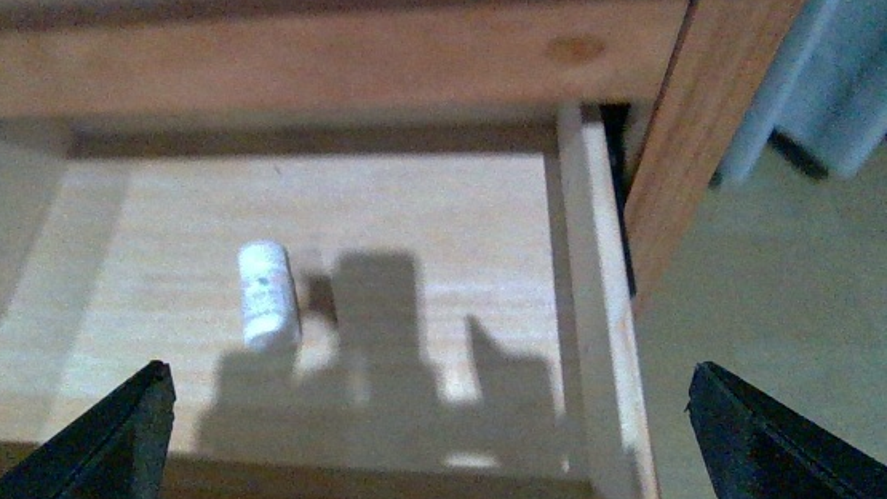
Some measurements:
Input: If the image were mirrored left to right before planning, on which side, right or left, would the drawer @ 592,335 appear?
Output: left
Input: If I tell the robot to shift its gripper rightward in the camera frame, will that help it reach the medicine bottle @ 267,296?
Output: no
